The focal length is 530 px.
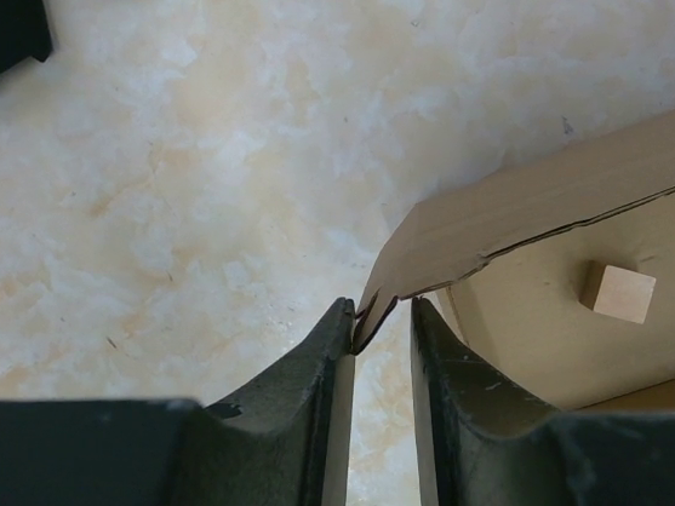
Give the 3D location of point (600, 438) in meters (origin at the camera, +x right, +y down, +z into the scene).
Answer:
(0.018, 0.013, 0.034)

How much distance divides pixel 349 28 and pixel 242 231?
128 millimetres

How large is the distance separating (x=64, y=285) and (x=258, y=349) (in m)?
0.126

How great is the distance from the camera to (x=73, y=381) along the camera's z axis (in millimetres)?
335

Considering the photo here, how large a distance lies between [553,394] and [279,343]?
156 millimetres

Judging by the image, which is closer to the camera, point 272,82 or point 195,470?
point 195,470

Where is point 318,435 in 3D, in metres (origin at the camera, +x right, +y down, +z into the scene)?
(-0.003, 0.032, 0.093)

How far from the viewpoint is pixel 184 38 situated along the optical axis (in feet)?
0.990

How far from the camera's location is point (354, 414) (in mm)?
303

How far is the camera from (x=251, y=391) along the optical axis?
0.280 feet

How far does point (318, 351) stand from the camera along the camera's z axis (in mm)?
104

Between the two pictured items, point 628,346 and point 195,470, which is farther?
point 628,346

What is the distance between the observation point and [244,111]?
0.299 metres

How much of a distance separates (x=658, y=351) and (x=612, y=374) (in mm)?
27

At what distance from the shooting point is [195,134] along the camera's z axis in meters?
0.306

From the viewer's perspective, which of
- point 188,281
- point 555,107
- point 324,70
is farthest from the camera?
point 188,281

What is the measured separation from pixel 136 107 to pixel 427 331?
259mm

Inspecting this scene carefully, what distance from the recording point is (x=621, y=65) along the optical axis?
258mm

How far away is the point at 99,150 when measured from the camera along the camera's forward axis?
1.043 ft

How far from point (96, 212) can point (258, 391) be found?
274 millimetres

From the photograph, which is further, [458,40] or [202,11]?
[202,11]

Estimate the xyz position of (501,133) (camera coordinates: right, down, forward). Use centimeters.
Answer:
(8.8, -6.4, 27.3)

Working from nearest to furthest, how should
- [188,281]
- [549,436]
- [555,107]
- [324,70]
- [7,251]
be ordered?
[549,436] → [555,107] → [324,70] → [188,281] → [7,251]
